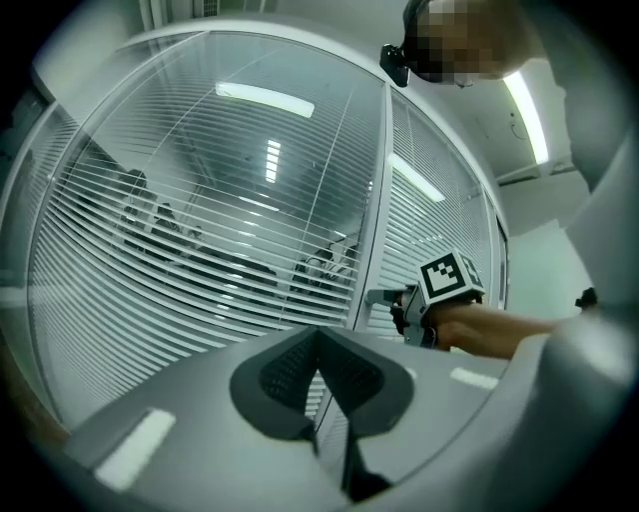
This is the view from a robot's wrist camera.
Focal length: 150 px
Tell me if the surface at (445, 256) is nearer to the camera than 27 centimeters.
yes

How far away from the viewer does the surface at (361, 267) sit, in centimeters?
35.1 centimeters

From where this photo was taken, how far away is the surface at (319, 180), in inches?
13.7 inches

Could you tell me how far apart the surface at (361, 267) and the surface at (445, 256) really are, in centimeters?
19.3 centimeters

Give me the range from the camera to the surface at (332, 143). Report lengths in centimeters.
37.1 centimeters

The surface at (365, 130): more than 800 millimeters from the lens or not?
no

